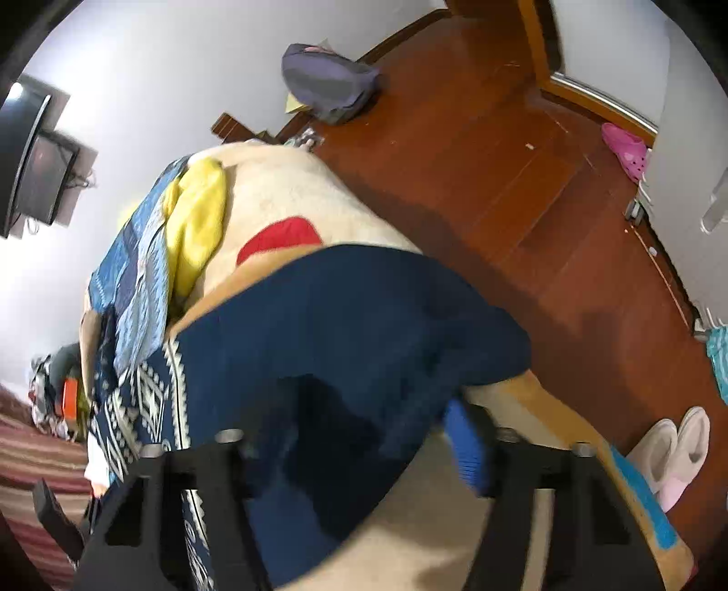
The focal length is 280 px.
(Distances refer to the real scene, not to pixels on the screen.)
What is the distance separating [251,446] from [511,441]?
75mm

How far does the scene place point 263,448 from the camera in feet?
0.227

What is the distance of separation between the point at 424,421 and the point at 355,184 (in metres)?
0.928

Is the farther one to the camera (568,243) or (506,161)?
(506,161)

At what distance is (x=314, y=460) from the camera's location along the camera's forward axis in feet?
0.317

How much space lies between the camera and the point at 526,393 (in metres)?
0.106

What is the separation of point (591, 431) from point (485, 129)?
35.22 inches

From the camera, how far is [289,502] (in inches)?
3.50

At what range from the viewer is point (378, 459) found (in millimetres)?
96

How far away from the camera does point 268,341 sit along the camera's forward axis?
0.126 m

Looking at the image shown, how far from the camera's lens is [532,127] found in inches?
23.84

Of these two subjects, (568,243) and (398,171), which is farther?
(398,171)

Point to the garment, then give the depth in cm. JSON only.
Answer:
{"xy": [345, 328], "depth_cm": 12.3}

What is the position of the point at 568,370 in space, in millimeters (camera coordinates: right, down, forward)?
(429, 137, 468)

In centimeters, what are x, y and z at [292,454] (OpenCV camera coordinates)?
(-2.9, 5.9, 9.7)

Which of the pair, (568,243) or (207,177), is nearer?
(207,177)

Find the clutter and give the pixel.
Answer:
[59,390]

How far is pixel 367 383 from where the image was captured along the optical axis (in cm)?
10.7

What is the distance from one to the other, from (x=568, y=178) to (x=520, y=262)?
0.292 meters
